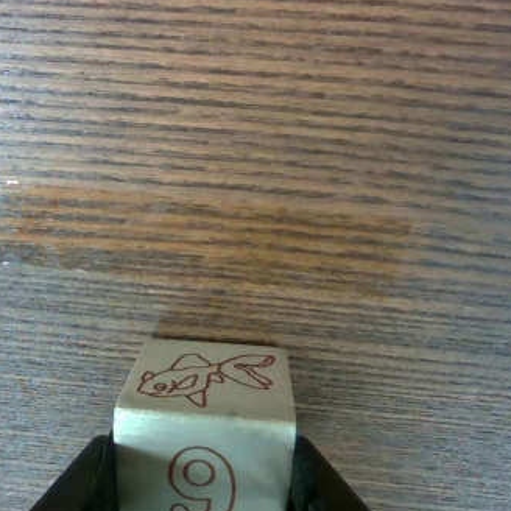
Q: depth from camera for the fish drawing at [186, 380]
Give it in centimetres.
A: 9.3
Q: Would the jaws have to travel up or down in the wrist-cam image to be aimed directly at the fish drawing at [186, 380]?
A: up
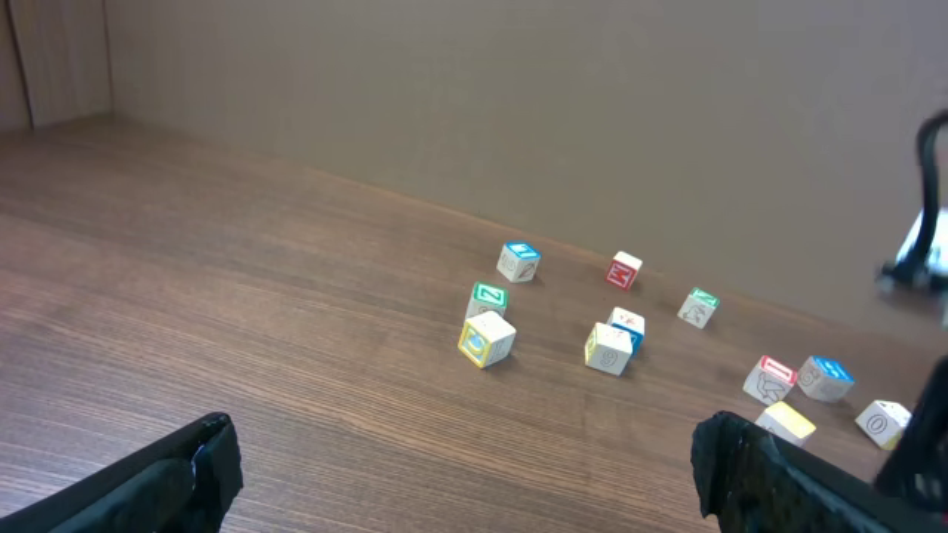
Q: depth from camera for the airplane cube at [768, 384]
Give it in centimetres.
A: 43.0
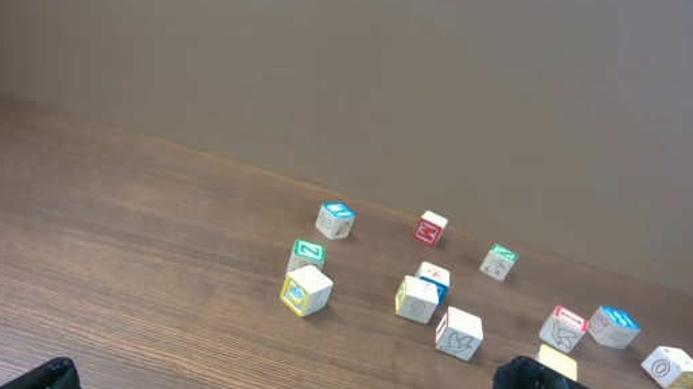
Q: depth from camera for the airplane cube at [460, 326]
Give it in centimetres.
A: 37.5
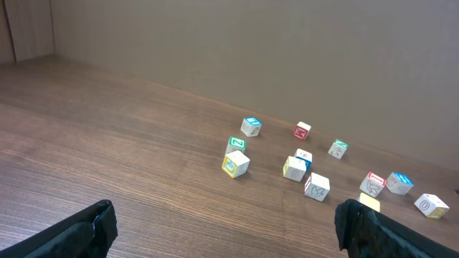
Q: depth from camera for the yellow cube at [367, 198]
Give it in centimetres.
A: 37.4
